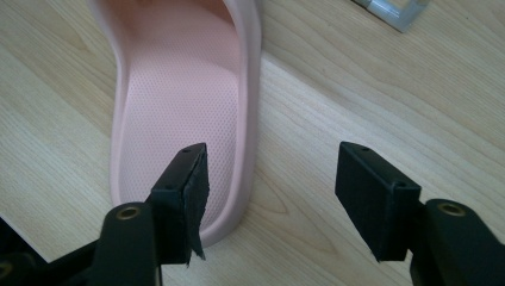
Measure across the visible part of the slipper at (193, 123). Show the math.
Actual span ≈ 8.8 cm
Edge pixels: (113, 123), (256, 123)
Span in pixels = 256 - 113 = 143 px
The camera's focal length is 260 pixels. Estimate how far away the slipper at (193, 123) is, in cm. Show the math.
Distance from the camera = focal length · actual span / span in pixels = 260 · 8.8 / 143 = 16.0 cm
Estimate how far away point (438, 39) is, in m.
0.206
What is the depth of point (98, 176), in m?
0.177
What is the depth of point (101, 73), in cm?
19.6
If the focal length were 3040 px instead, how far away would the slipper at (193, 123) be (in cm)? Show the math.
Distance from the camera = focal length · actual span / span in pixels = 3040 · 8.8 / 143 = 187.1 cm
